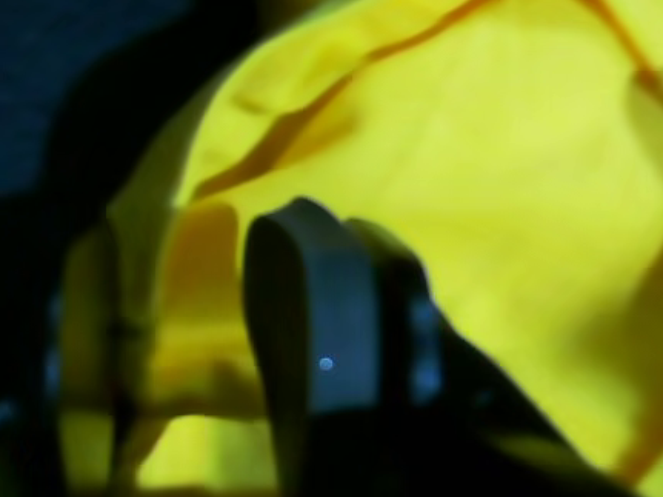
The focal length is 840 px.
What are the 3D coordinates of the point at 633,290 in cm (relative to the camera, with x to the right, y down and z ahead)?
(6.1, 0.9, 18.1)

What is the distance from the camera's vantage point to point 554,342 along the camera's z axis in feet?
0.58

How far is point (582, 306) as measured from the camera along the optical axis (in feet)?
0.58

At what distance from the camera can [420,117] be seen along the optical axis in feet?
0.54

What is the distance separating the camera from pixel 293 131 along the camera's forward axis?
15.3 centimetres

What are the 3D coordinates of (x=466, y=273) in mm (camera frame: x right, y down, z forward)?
(25, 5, 168)

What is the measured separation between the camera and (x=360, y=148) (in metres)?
0.16

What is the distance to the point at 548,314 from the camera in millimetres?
175

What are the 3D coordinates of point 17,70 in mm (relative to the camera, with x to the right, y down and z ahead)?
(-56, -32, 147)

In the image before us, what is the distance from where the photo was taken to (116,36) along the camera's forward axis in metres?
0.16

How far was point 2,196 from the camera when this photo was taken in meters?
0.14

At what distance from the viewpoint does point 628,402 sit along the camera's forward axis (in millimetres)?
177
